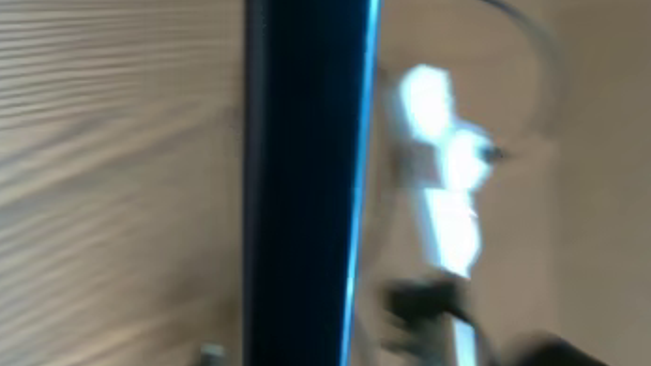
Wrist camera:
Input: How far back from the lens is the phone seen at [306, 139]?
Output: approximately 4.8 cm
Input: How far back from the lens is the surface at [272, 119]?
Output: approximately 4.7 cm
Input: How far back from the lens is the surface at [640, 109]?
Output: approximately 87.4 cm
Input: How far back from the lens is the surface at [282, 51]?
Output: approximately 4.5 cm
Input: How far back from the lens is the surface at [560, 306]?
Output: approximately 100.9 cm
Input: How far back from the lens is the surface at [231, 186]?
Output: approximately 40.3 cm
